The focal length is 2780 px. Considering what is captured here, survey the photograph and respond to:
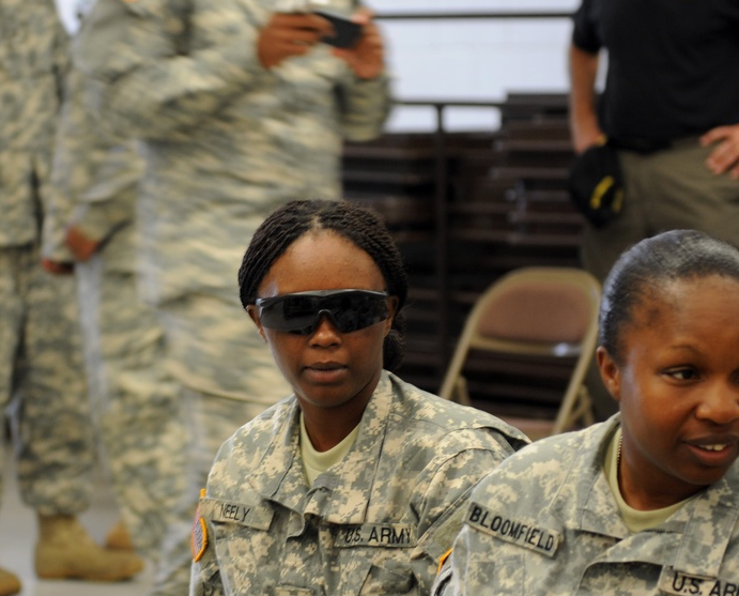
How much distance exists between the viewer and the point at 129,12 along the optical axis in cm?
478

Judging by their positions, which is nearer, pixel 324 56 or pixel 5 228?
pixel 324 56

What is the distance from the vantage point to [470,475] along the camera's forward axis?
323cm

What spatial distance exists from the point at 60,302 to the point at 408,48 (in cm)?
666

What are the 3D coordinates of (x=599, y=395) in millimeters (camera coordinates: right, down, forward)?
(633, 268, 7659)

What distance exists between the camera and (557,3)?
13.1 metres

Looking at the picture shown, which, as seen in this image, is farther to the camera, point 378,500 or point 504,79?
point 504,79

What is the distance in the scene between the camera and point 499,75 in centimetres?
1350

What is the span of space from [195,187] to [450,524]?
176 cm

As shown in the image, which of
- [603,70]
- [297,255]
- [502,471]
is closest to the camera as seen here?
[502,471]

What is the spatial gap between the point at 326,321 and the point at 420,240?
6.98 metres

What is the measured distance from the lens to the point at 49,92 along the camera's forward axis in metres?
7.53

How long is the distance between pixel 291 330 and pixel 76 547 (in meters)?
4.44

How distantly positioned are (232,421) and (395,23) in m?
9.45

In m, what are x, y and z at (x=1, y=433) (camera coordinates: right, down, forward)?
(-1.00, 0.37, 7.54)

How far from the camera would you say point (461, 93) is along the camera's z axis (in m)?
13.8

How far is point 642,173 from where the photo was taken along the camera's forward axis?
683 cm

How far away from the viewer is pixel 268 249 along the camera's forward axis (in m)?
3.47

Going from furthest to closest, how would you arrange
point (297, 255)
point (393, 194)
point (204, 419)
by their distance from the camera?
1. point (393, 194)
2. point (204, 419)
3. point (297, 255)

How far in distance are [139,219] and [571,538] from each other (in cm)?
254

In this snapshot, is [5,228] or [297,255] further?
[5,228]

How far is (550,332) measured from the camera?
7.85 m

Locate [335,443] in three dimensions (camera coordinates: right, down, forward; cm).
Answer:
(-4, 18, 343)
